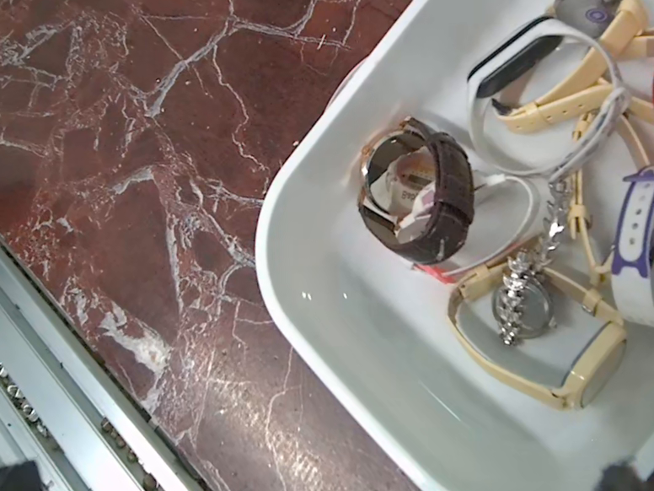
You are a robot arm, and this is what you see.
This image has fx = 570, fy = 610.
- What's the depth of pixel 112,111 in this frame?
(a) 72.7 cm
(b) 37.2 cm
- b
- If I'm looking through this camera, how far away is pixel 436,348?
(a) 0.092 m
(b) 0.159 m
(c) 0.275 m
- c
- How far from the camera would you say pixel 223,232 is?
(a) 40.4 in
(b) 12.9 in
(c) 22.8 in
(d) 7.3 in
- b
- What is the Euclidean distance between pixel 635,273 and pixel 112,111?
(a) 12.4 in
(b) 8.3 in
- a
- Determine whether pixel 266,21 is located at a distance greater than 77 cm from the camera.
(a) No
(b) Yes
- a
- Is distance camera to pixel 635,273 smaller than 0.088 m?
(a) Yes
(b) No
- b
